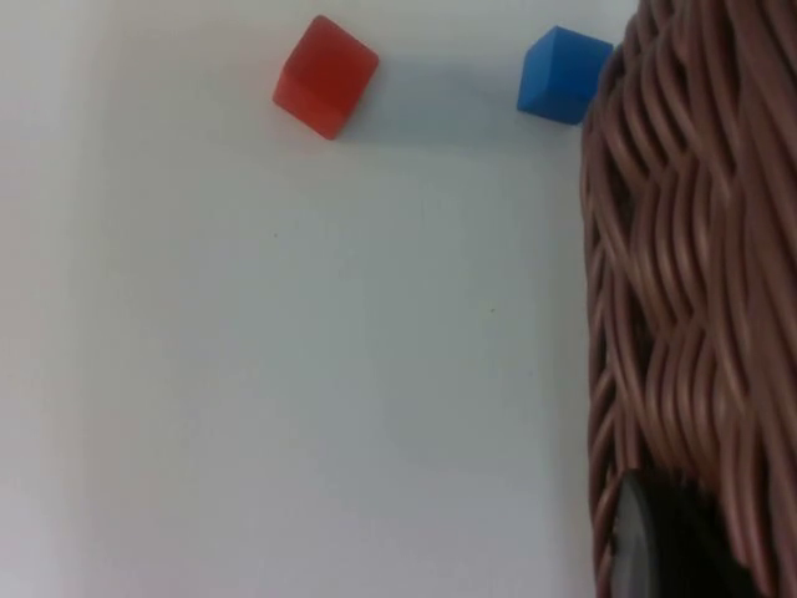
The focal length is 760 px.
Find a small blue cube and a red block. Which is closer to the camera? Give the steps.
Small blue cube: pixel (563, 65), depth ≈ 32.6 cm
Red block: pixel (328, 71), depth ≈ 29.0 cm
Depths: 29.0 < 32.6
Answer: red block
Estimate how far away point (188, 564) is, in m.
0.277
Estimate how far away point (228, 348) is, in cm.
29.2
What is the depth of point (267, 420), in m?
0.293
